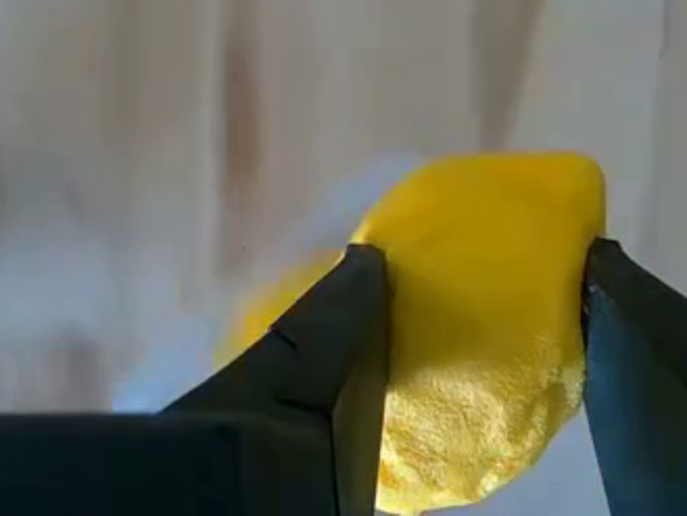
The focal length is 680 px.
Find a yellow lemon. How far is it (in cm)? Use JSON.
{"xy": [481, 232], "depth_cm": 10.3}
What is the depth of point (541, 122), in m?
0.271
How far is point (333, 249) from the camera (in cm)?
26.5
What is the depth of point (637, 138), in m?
0.280
